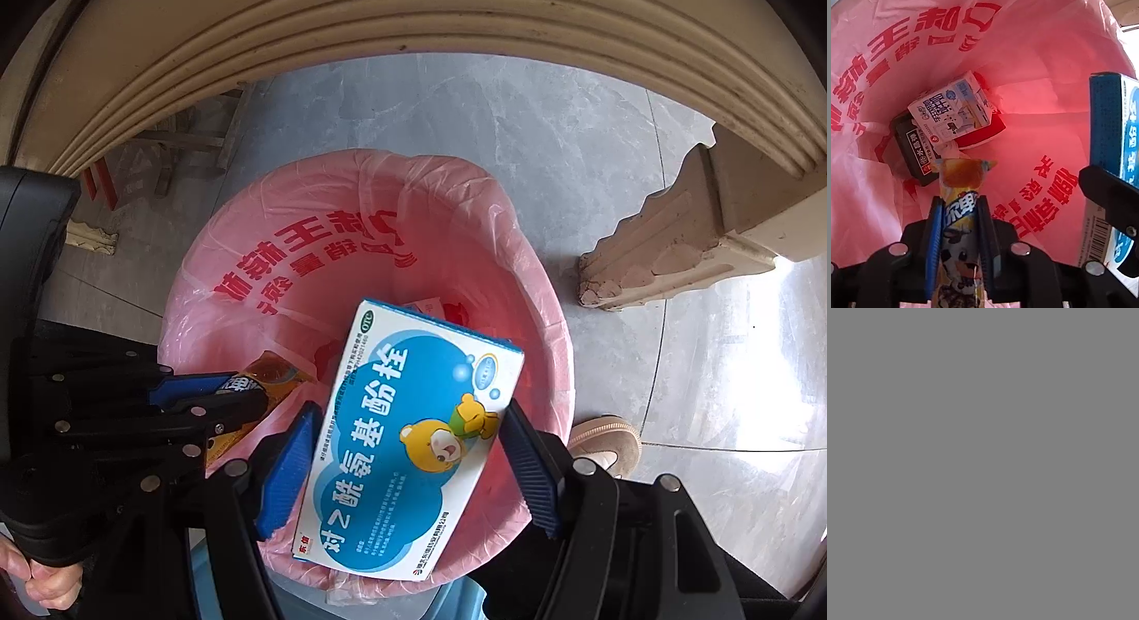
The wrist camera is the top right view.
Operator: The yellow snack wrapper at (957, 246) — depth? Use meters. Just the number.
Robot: 0.101
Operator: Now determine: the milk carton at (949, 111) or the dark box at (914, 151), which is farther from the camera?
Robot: dark box
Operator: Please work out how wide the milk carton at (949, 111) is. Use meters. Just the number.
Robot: 0.092
